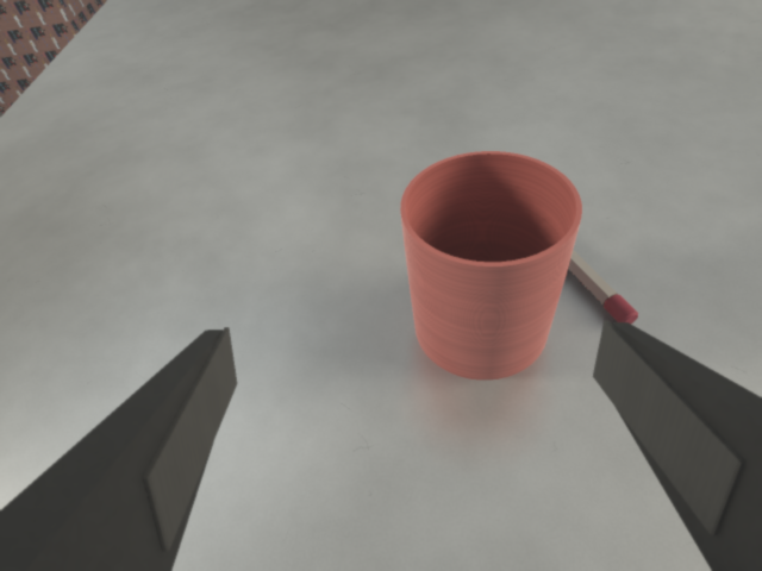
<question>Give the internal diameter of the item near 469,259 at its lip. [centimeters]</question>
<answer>6</answer>
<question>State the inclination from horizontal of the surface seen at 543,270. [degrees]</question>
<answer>90</answer>
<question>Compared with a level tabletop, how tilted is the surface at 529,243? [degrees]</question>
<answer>89</answer>
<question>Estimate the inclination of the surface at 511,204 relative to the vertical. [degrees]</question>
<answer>1</answer>
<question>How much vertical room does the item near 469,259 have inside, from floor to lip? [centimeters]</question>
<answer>7</answer>
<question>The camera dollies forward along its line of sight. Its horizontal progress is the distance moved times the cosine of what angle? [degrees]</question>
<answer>48</answer>
